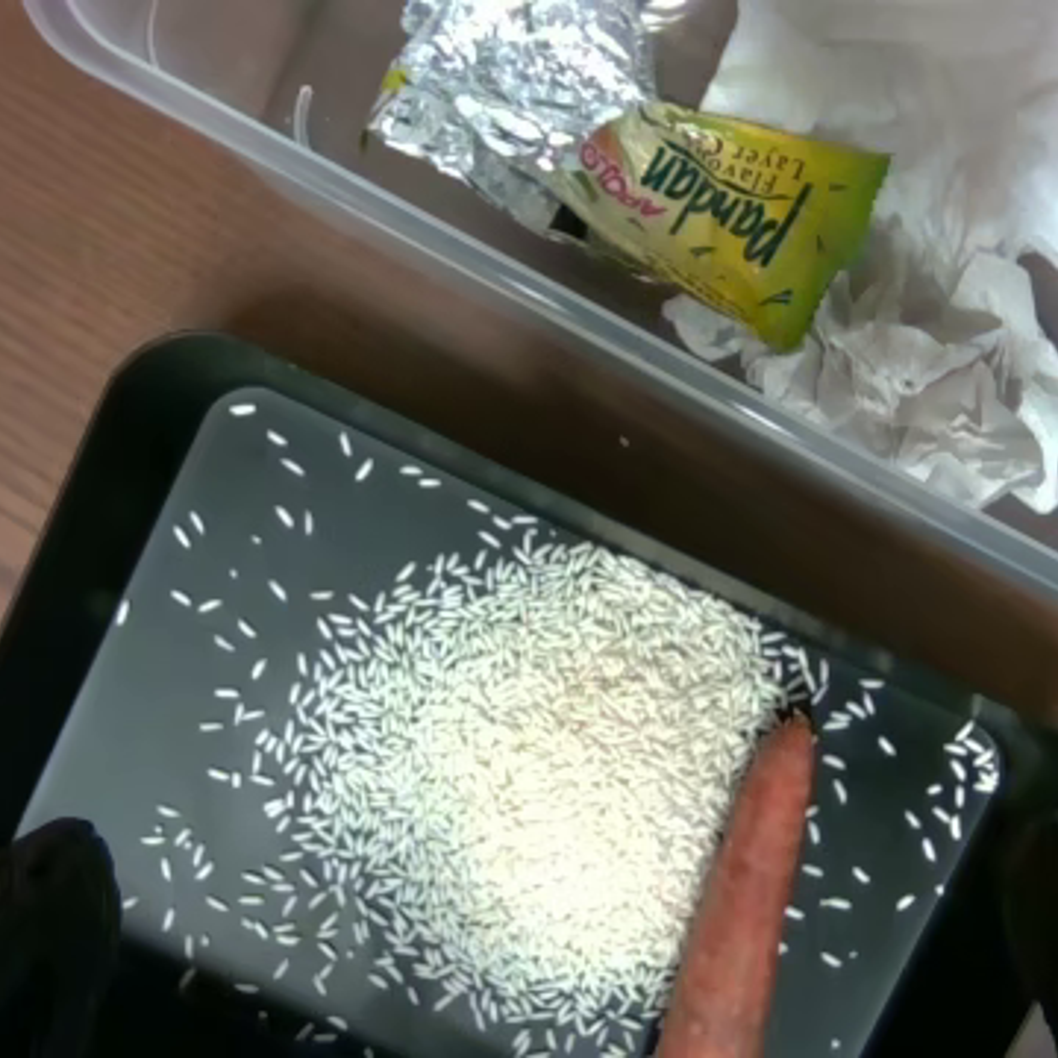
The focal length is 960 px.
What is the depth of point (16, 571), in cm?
26.5
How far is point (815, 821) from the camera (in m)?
0.270
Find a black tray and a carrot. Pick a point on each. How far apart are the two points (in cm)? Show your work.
Black tray: at (177, 465), depth ≈ 26.0 cm
Carrot: at (727, 974), depth ≈ 25.0 cm
Difference in the image plane ≈ 20.0 cm
Depth difference = 26.0 − 25.0 = 1.0 cm
Straight-line distance = √(difference in the image plane² + depth difference²) = √(20.0² + 1.0²) = 20.0 cm
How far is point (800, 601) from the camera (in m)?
0.270
